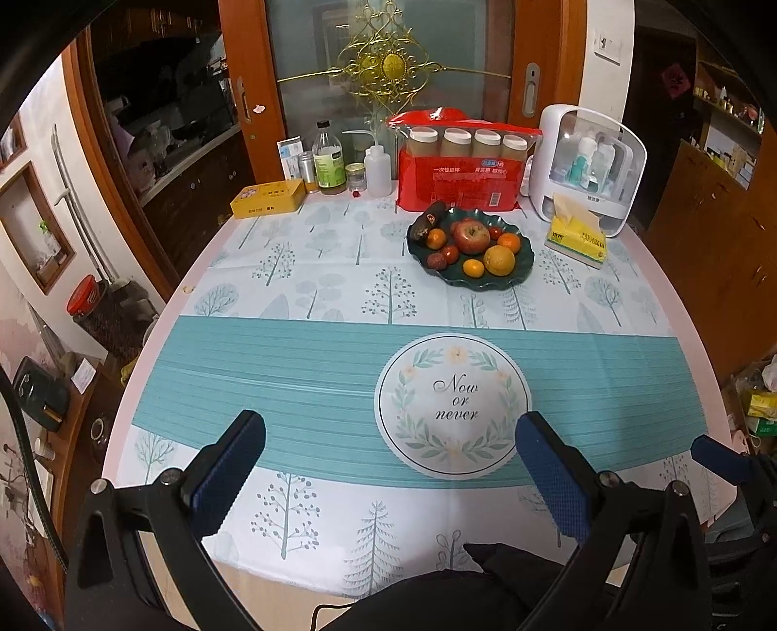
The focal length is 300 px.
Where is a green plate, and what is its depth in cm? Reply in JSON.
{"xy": [451, 274], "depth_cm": 48.4}
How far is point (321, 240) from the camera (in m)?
0.580
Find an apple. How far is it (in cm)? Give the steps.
Location: (470, 237)
Edges: (460, 223), (483, 251)
Size in pixels = sqrt((483 - 460)^2 + (251 - 223)^2) = 36 px
Physical size ≈ 6.2 cm
Distance from the camera = focal length * physical size / size in pixels = 300 * 6.2 / 36 = 51.7 cm
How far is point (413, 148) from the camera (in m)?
0.496
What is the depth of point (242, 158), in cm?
172.4
